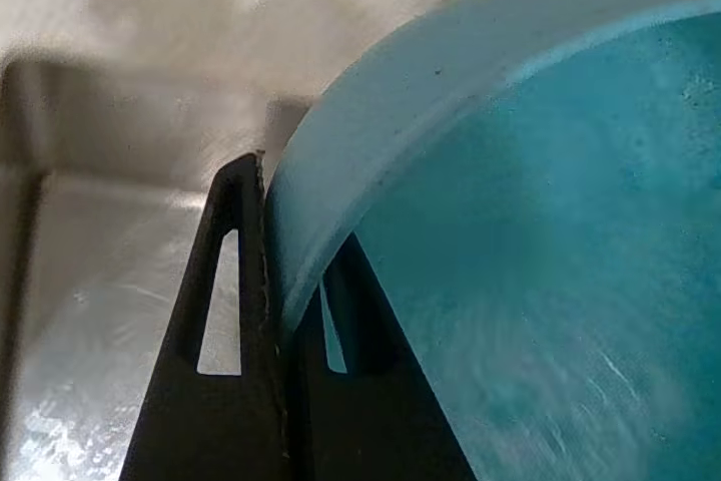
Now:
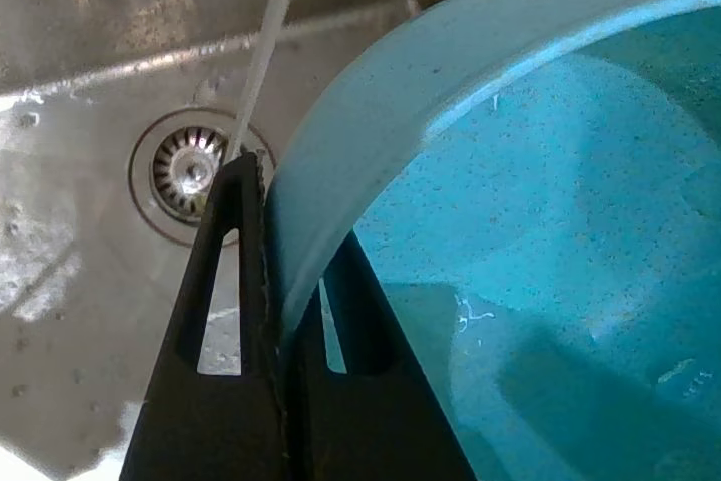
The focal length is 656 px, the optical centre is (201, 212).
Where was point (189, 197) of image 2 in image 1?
hidden
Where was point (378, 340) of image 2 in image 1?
on the gripper
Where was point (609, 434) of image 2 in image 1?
out of view
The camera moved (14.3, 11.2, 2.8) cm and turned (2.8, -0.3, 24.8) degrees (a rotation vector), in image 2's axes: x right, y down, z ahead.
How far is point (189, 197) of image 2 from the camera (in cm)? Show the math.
Match in image 1: hidden, so can't triangulate
Depth ≈ 50.2 cm
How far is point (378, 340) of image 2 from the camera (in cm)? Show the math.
Match in image 1: it moves with the camera, so can't triangulate
Depth ≈ 9.3 cm
